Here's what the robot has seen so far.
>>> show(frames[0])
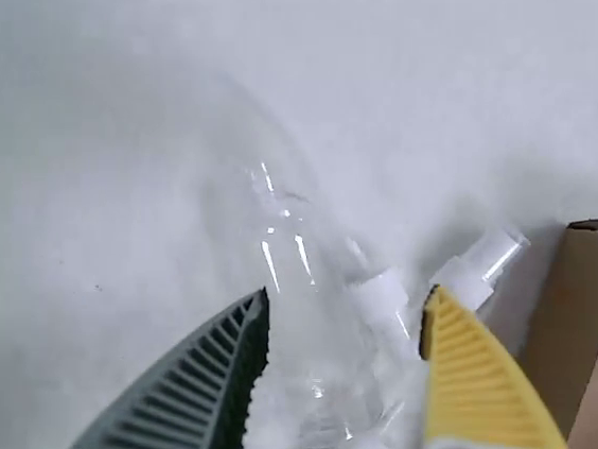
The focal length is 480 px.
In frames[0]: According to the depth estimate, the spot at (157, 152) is 0.206 m from the camera.
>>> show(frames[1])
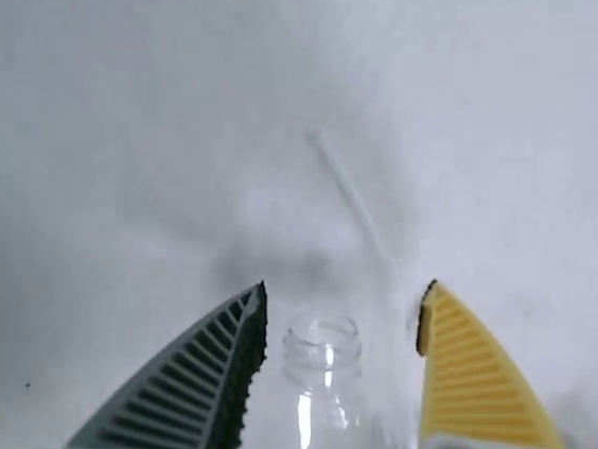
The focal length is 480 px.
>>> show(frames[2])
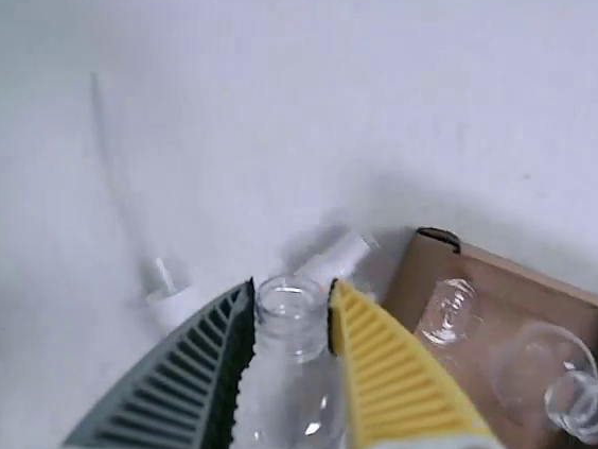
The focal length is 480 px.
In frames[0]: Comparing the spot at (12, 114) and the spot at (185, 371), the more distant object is the spot at (12, 114).
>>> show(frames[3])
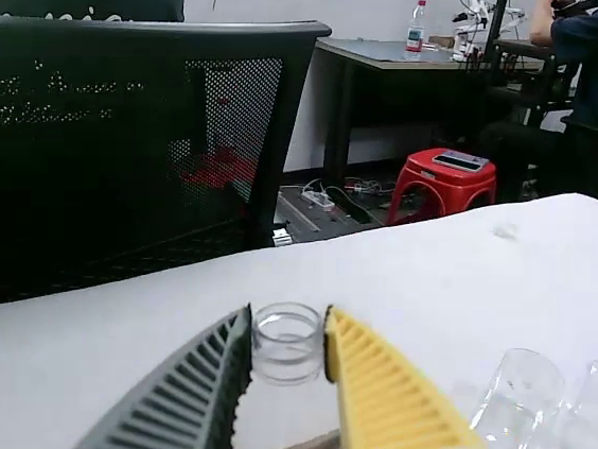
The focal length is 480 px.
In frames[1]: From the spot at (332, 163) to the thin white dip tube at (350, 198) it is 0.010 m.
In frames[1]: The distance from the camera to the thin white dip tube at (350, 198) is 0.121 m.
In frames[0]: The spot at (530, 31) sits 0.218 m from the camera.
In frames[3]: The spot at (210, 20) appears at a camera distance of 1.800 m.
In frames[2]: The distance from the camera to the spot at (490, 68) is 0.245 m.
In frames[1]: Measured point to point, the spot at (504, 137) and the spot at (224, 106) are 0.070 m apart.
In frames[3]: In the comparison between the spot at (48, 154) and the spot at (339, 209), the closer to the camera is the spot at (48, 154).
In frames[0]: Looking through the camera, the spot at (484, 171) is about 0.218 m away.
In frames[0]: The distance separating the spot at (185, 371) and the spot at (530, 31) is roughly 0.212 m.
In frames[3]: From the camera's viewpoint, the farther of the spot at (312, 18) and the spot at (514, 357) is the spot at (312, 18).
